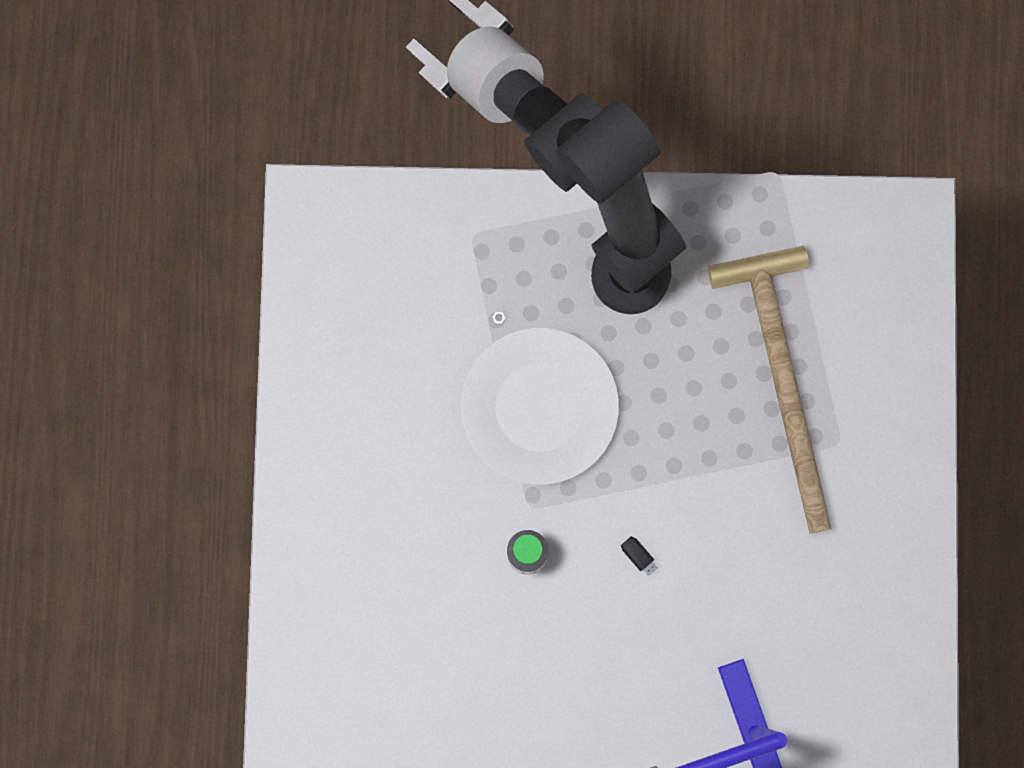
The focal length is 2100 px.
Measure the straight-line distance from the bottle @ [527, 552] to the hammer @ [781, 365]. -> about 0.36 meters
is the plug @ [638, 555] more distant from the lens than the spot at [237, 323] -> no
the camera and the plate @ [539, 406] more than 5 meters apart? -> no
What is the depth value of the hammer @ [781, 365]? -> about 2.32 meters
The bottle @ [527, 552] is how far from the camera? -> about 2.21 meters
Of the spot at [123, 282] and the spot at [561, 197], which lies nearer to the camera? -> the spot at [561, 197]
